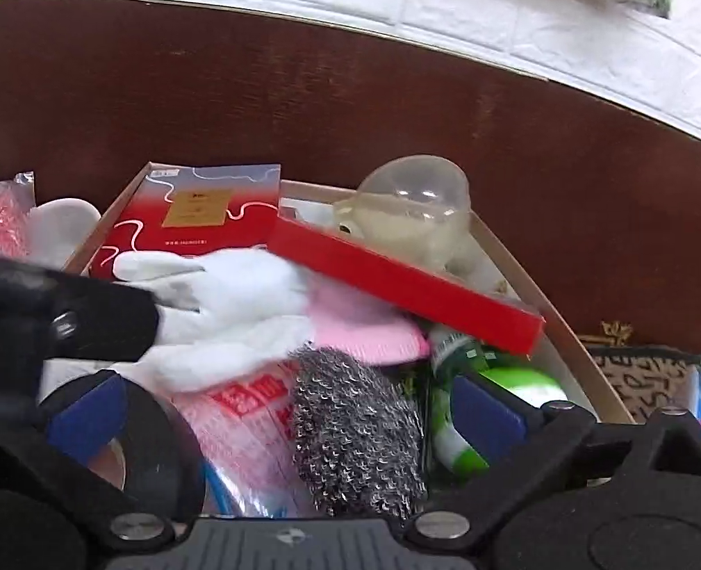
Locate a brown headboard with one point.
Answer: x=347, y=113
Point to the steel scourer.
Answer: x=353, y=426
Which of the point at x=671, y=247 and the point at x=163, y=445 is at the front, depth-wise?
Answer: point at x=163, y=445
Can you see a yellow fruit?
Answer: No.
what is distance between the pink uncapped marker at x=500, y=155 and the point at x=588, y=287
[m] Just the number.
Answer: Pink uncapped marker not visible.
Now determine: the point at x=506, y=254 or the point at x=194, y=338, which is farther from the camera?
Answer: point at x=506, y=254
